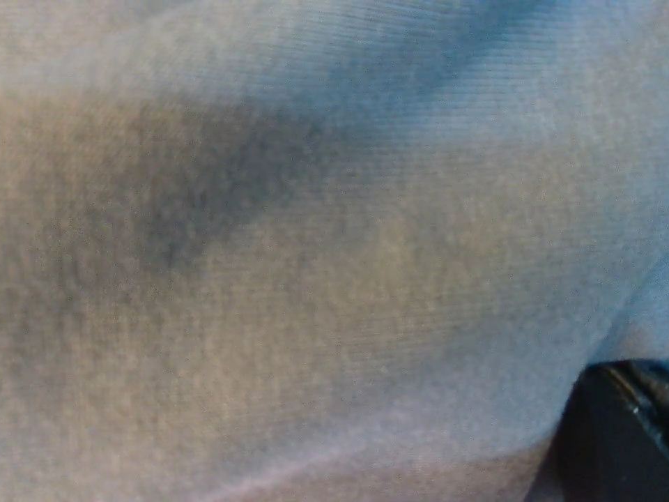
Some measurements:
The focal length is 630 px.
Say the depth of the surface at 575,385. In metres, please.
0.097 metres
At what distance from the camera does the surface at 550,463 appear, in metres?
0.100 metres
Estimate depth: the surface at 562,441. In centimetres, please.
9.5 centimetres
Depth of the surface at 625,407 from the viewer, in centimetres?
8.7 centimetres
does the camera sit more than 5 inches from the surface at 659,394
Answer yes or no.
no
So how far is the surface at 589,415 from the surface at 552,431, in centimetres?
1.2 centimetres
